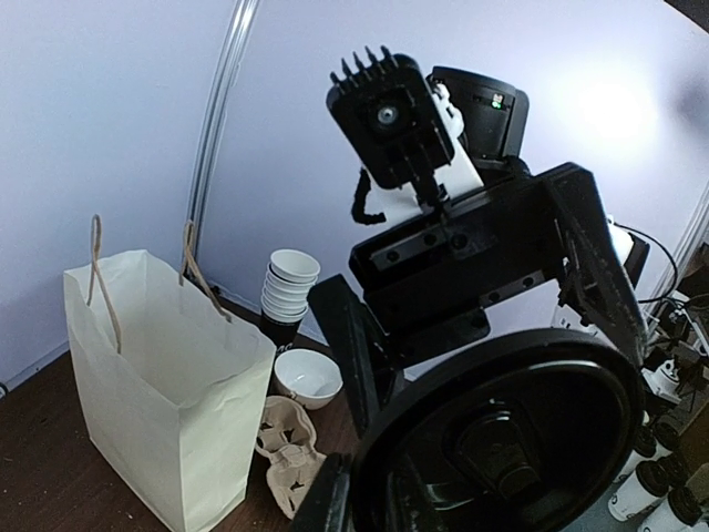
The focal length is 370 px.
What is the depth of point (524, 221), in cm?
15.7
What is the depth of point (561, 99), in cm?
55.9
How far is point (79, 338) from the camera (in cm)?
28.6
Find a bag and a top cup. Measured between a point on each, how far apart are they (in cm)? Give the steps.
Bag: at (173, 371), depth ≈ 40.5 cm
Top cup: at (291, 265), depth ≈ 63.0 cm
Offset across the image ≈ 17.4 cm
Depth offset = 63.0 − 40.5 = 22.5 cm
Distance = √(offset across the image² + depth offset²) = √(17.4² + 22.5²) = 28.4 cm
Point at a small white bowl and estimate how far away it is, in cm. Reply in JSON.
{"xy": [308, 377], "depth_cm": 63.9}
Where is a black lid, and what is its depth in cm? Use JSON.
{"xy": [650, 476], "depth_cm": 48.4}
